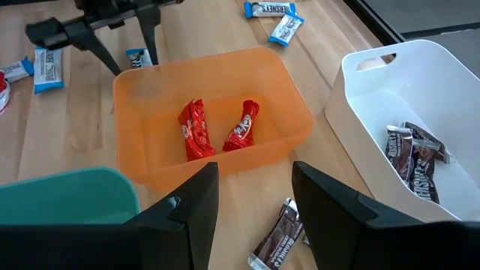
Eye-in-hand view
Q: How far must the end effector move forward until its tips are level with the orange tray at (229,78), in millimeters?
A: around 216 millimeters
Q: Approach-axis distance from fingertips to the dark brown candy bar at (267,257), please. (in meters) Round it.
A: around 0.07 meters
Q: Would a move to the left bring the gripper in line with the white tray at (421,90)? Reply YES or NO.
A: NO
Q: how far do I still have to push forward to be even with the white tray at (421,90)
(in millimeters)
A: around 219 millimeters
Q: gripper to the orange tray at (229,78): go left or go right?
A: left
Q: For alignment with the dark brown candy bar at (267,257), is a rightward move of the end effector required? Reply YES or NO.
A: YES
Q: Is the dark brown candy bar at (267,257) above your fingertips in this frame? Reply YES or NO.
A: NO
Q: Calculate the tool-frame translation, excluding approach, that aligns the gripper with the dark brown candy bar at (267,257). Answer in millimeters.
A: right: 15 millimeters / down: 127 millimeters
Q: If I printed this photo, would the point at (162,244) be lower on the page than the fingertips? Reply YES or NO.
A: YES
